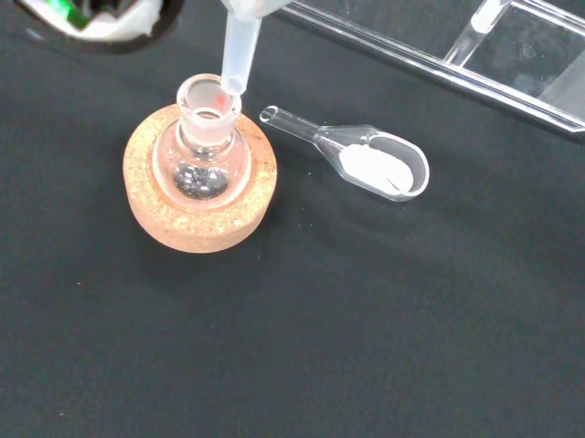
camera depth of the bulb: 0.28 m
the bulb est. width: 0.04 m
